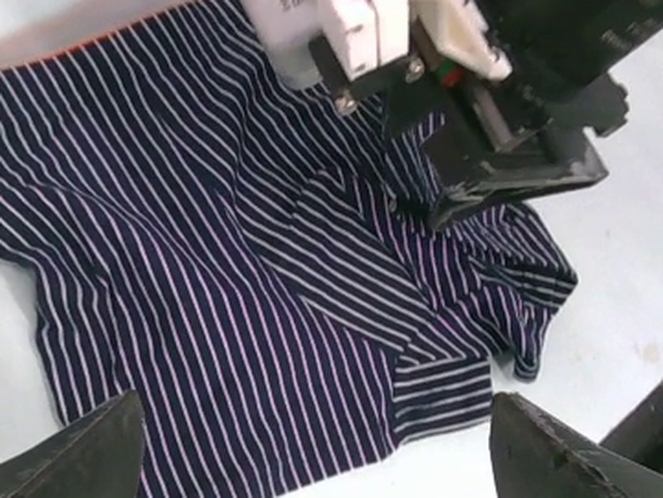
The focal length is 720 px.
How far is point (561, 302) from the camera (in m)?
0.38
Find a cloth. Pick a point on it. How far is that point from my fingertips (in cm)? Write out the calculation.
Where the fingertips would meet: at (313, 407), depth ~ 14.9 cm
Cloth: at (228, 250), depth ~ 32.5 cm
Ahead = object depth - fingertip depth = 32.5 - 14.9 = 17.6 cm
Right of the fingertips ~ -4.1 cm
Down from the fingertips ~ -5.0 cm
Distance = sqrt(ahead**2 + right**2 + down**2) = sqrt(17.6**2 + (-4.1)**2 + (-5.0)**2) = 18.8 cm
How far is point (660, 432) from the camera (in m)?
0.40
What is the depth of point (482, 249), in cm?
36.4
